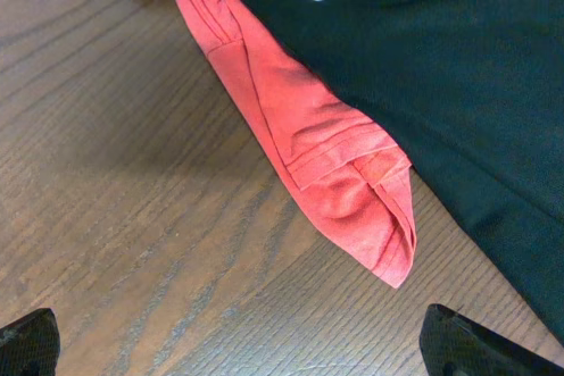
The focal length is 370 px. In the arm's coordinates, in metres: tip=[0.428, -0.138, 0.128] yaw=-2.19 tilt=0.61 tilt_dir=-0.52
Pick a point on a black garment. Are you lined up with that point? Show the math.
Black garment: at (490, 103)
Where the gripper would land if lowered straight down: (253, 297)
Offset right in the picture ≈ 0.146 m
Offset up in the picture ≈ 0.117 m
Picture right, in the arm's axes = (cos(yaw), sin(yaw)) = (cos(-2.19), sin(-2.19)) = (-0.580, -0.814)
Picture up, in the arm's axes = (-sin(yaw), cos(yaw)) = (0.814, -0.580)
Move = offset right · picture right + offset up · picture up = 0.146 · (-0.580, -0.814) + 0.117 · (0.814, -0.580) = (0.011, -0.187) m
New position = tip + move = (0.428, -0.138) + (0.011, -0.187) = (0.439, -0.325) m
Length of the move = √(0.011² + (-0.187)²) = 0.187 m
Lined up (within 0.02 m)? 0.187 ≥ 0.02, so no
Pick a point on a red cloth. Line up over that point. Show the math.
Red cloth: at (331, 170)
Where the gripper would land if lowered straight down: (253, 297)
Offset right in the picture ≈ 0.047 m
Offset up in the picture ≈ 0.074 m
Picture right, in the arm's axes = (cos(yaw), sin(yaw)) = (cos(-2.19), sin(-2.19)) = (-0.580, -0.814)
Picture up, in the arm's axes = (-sin(yaw), cos(yaw)) = (0.814, -0.580)
Move = offset right · picture right + offset up · picture up = 0.047 · (-0.580, -0.814) + 0.074 · (0.814, -0.580) = (0.033, -0.081) m
New position = tip + move = (0.428, -0.138) + (0.033, -0.081) = (0.461, -0.219) m
Length of the move = √(0.033² + (-0.081)²) = 0.087 m
Lined up already (within 0.02 m)? 0.087 ≥ 0.02, so no
